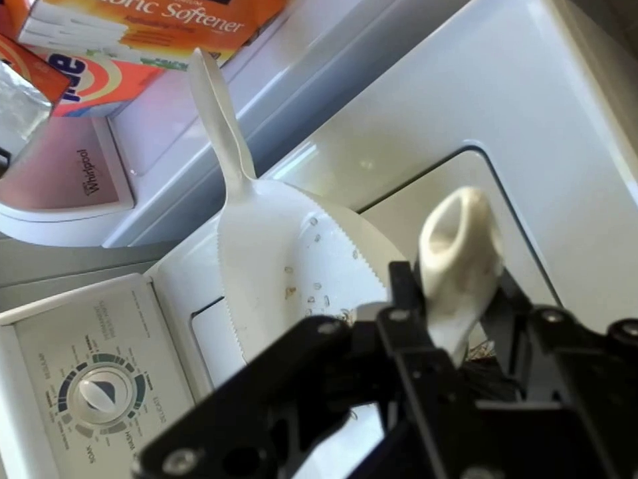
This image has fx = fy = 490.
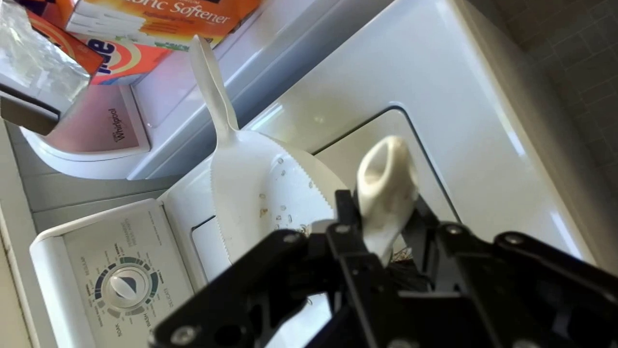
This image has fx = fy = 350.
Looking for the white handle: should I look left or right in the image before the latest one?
left
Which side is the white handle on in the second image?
left
